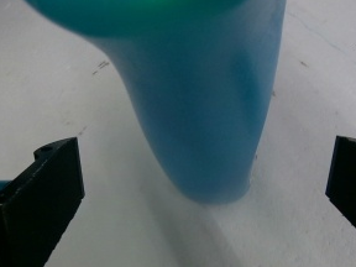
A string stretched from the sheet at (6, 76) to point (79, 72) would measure 7.1 centimetres.
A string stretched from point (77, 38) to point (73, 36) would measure 0.6 centimetres.
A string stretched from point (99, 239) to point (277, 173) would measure 11.3 centimetres.
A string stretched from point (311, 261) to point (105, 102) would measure 16.5 centimetres.
